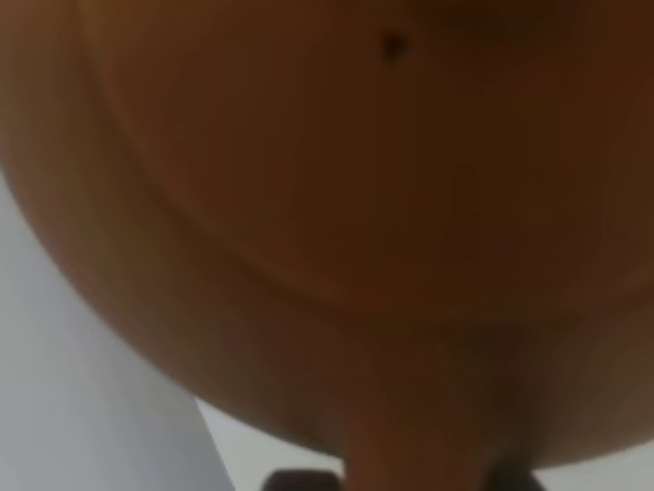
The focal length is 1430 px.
Seen from the camera, the spot at (1, 268) lies further off than the spot at (212, 22) by about 205mm.
The vector from the spot at (601, 34) to the spot at (1, 268) has a length of 225mm.
The spot at (41, 426) sits 328mm from the camera.
The camera sees the spot at (601, 34) at a depth of 111mm.
Between the spot at (382, 123) and the spot at (1, 377), the one more in the foreground is the spot at (382, 123).
The distance from the camera to the spot at (396, 196) comes out to 111mm.
Measured point to point, the spot at (212, 22) and the spot at (396, 196) are 20mm apart.
A string stretched from the spot at (382, 123) to the spot at (1, 377) would measure 229mm.
